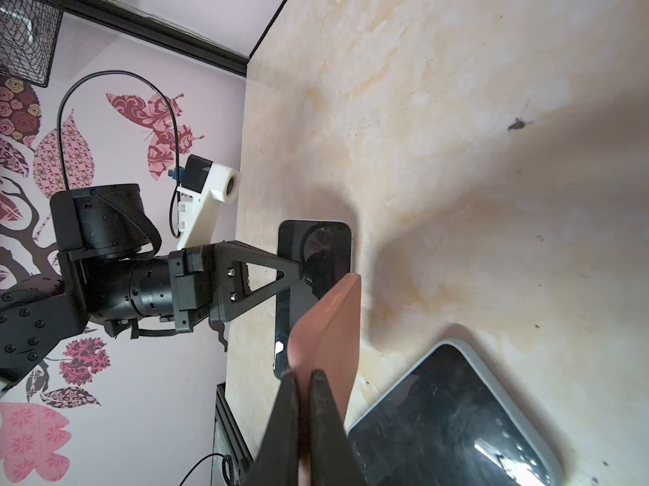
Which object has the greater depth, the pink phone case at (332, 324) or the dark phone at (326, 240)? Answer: the dark phone
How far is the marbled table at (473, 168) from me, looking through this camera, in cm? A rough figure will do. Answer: 18 centimeters
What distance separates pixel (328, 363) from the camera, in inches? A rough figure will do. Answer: 4 inches
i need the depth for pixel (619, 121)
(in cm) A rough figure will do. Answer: 13 centimeters
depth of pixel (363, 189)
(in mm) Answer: 259 millimeters
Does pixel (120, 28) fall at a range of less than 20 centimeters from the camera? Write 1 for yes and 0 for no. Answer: 0
